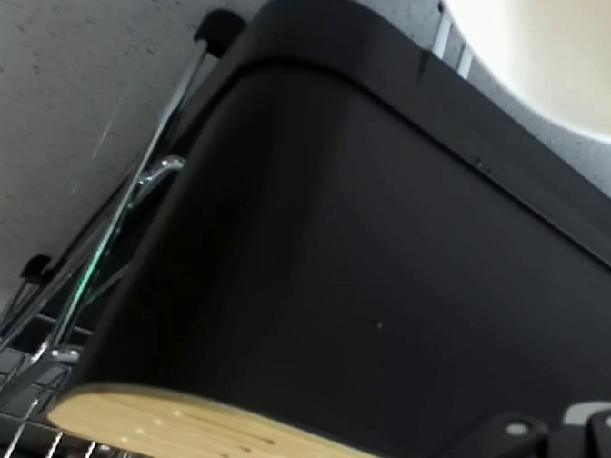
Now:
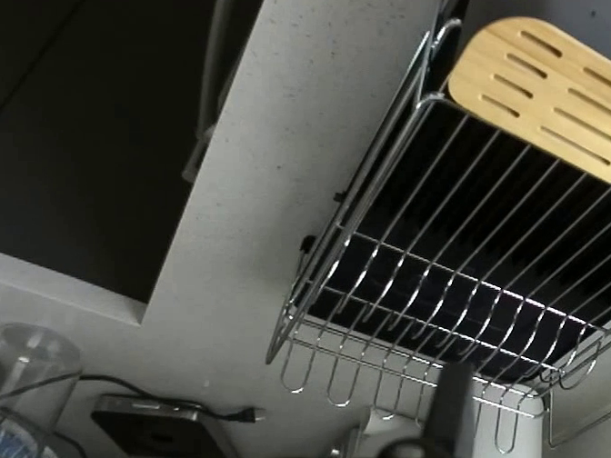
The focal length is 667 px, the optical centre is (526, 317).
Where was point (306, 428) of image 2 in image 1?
hidden
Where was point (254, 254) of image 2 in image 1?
out of view
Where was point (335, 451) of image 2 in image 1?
hidden
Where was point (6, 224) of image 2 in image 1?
out of view
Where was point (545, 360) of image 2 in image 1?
hidden
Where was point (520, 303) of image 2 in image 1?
hidden
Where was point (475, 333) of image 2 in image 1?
hidden
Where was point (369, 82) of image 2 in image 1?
[106, 116]
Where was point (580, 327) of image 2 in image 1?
hidden
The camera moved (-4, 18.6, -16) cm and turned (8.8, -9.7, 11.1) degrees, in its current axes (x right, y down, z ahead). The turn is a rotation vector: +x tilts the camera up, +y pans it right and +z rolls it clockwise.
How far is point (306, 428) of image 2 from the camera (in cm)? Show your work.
Match in image 1: hidden, so can't triangulate
Estimated depth ≈ 112.2 cm
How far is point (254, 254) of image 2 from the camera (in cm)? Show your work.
Match in image 1: out of view, so can't triangulate
Estimated depth ≈ 75.1 cm
